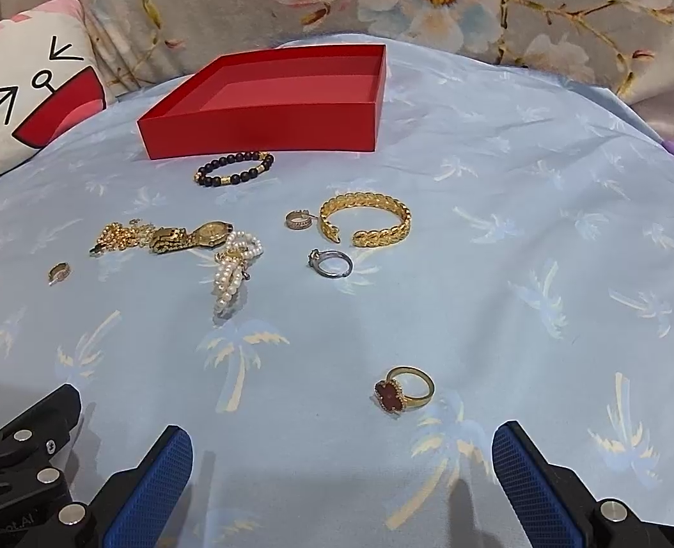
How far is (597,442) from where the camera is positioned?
127mm

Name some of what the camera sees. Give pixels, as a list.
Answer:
- red clover ring [403, 392]

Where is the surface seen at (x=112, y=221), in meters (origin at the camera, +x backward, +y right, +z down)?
(-0.284, -0.182, -0.048)

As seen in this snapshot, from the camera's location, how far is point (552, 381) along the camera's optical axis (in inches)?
6.04

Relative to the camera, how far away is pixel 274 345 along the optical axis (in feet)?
0.582

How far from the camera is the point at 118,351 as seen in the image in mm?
177

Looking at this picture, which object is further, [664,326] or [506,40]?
[506,40]

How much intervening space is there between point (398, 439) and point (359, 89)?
0.457 meters

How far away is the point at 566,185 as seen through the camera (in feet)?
0.996

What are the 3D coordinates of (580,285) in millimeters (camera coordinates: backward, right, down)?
(-203, 144, 3)

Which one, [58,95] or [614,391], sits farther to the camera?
[58,95]

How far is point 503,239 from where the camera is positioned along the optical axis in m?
0.239

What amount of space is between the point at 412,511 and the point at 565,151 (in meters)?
0.406

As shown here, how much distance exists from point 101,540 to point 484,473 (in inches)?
4.92

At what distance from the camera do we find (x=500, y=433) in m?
0.104

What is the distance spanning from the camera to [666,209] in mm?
297

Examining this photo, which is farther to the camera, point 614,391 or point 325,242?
point 325,242

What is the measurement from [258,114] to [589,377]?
1.061 ft
